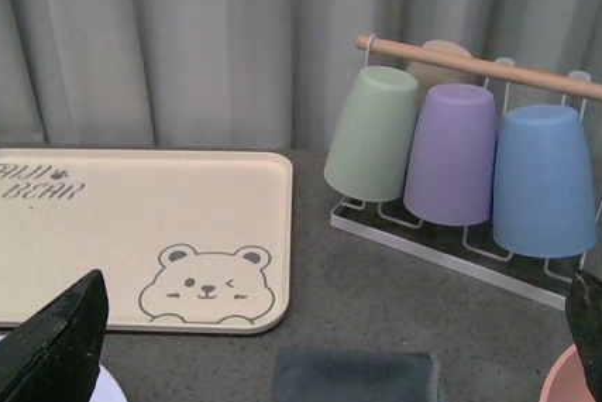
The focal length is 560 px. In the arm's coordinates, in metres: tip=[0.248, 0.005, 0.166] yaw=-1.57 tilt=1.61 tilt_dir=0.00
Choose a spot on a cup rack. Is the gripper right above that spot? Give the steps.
Cup rack: pixel (509, 69)
Going straight down, the gripper lands: below the picture
Offset right in the picture: about 0.189 m
Offset up in the picture: about 0.390 m
Picture right, in the arm's axes = (cos(yaw), sin(yaw)) = (cos(-1.57), sin(-1.57)) = (0.001, -1.000)
Picture up, in the arm's axes = (-sin(yaw), cos(yaw)) = (1.000, 0.001)
Move = offset right * picture right + offset up * picture up = 0.189 * (0.001, -1.000) + 0.390 * (1.000, 0.001) = (0.390, -0.189) m
New position = tip + move = (0.248, 0.005) + (0.390, -0.189) = (0.638, -0.184) m
Length of the move = sqrt(0.390^2 + (-0.189)^2) = 0.433 m
Lined up (within 0.02 m)? 0.433 >= 0.02, so no
